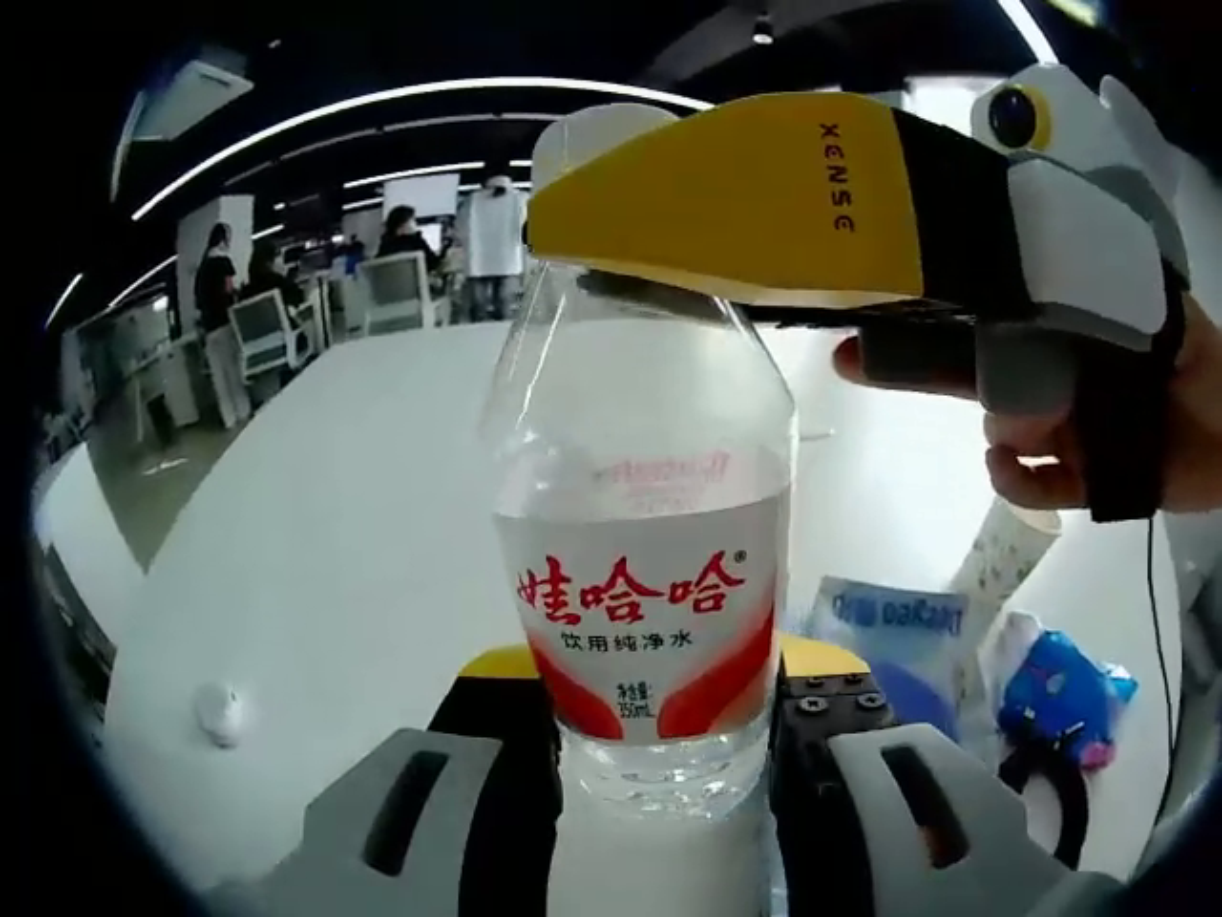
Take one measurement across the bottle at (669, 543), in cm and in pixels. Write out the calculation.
Real size ~ 5.0 cm
Opposite edges: (499, 532), (785, 552)
Apparent size = sqrt((785 - 499)**2 + (552 - 532)**2) = 287 px
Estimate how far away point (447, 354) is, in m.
0.577
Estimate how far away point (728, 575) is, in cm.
6.3
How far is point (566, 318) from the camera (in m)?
0.059
